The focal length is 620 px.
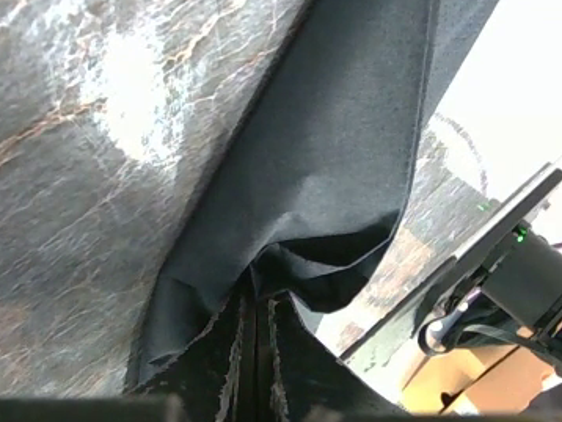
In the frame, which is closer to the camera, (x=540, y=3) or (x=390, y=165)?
(x=390, y=165)

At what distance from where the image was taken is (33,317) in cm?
9.9

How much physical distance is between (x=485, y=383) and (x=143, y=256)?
0.767m

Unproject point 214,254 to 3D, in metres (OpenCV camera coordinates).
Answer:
(-0.013, 0.009, 0.119)

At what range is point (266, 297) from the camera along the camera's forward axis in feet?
0.433

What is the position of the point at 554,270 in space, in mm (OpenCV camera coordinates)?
(205, 45, 466)

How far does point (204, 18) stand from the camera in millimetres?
83

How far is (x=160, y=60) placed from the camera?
82 mm

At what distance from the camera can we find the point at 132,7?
0.073 m

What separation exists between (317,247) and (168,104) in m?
0.058

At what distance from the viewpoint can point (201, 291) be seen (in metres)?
0.124

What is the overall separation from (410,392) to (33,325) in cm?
88.8

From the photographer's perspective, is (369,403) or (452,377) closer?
(369,403)

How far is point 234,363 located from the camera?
0.094 meters

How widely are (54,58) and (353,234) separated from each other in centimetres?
8.3

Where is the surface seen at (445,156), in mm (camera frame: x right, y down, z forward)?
(59, -20, 224)

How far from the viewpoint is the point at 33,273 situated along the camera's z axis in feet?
0.301

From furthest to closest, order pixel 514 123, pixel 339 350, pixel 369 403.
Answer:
1. pixel 339 350
2. pixel 514 123
3. pixel 369 403

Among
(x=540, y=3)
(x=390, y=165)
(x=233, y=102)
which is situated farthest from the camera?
(x=540, y=3)

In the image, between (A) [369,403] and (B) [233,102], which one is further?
(B) [233,102]

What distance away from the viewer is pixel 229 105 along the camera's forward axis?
0.334 ft

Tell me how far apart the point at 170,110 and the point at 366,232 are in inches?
2.46

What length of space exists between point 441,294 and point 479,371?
1.377 feet
